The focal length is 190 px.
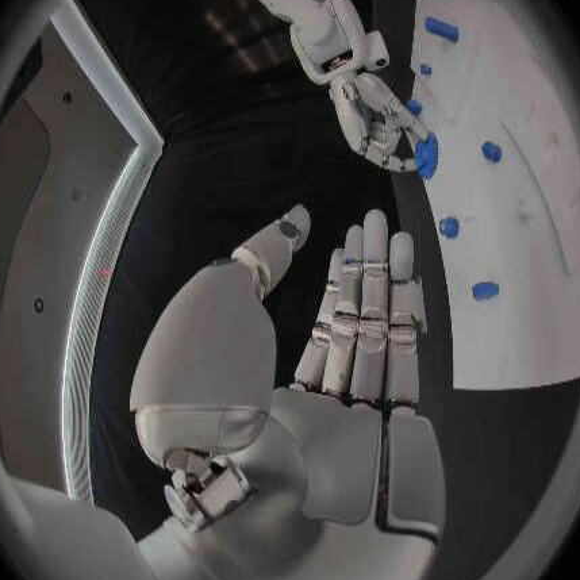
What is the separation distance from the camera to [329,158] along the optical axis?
773 mm

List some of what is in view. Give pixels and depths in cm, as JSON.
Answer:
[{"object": "gear", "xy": [426, 156], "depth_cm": 20.2}]

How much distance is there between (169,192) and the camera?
1007 millimetres

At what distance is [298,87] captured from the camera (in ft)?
3.13

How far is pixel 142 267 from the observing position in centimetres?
86.7

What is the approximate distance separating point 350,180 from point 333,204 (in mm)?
135

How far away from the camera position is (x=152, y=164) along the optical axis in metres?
1.17

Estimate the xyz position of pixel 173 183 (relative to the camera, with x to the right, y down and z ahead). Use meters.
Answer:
(-0.795, -0.585, 1.027)

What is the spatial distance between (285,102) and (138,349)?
1.49 m

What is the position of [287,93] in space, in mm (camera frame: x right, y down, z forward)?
(-11, -1077, 988)

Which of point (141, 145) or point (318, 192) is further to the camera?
point (141, 145)

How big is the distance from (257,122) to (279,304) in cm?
98.7

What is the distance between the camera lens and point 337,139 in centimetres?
80.1

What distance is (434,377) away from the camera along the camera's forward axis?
0.22 metres

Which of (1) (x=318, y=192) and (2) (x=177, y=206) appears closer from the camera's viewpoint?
(1) (x=318, y=192)

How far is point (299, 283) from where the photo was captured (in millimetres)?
634

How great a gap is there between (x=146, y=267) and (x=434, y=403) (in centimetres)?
124.5

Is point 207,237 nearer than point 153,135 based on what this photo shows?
Yes
